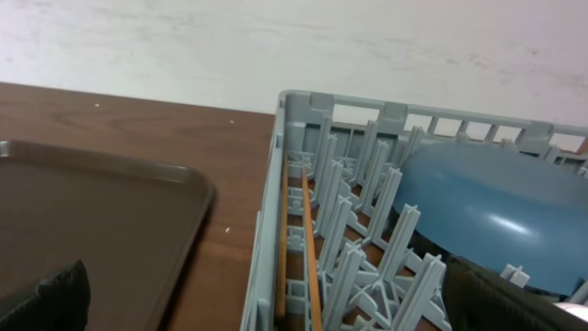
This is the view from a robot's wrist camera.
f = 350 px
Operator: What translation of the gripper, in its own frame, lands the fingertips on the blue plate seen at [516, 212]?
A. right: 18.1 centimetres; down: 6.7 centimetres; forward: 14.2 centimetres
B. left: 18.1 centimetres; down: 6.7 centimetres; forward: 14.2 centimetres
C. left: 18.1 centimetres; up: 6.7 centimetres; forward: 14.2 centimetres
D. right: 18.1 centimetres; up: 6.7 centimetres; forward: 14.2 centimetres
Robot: A
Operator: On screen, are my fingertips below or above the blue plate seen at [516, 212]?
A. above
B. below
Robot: B
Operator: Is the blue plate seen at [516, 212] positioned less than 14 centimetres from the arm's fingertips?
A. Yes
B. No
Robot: B
